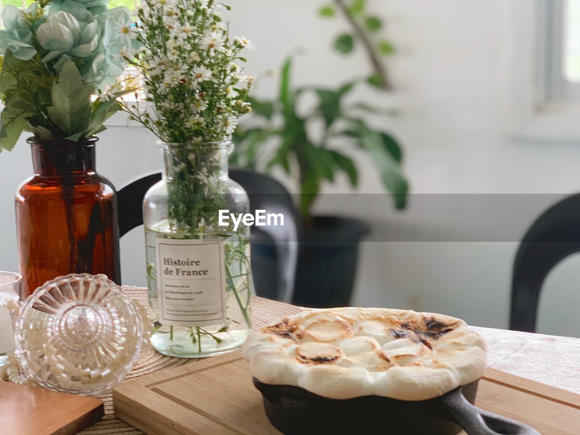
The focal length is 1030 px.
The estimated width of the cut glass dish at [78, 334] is 4.0 in.
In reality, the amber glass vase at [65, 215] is 3.6 in wide.
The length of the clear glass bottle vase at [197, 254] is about 7.4 in.
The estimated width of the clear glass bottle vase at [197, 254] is 3.6 in.
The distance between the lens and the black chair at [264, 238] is 71.3 in.
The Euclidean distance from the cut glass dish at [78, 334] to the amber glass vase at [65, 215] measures 5.2 in.
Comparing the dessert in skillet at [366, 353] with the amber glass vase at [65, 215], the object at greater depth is the amber glass vase.
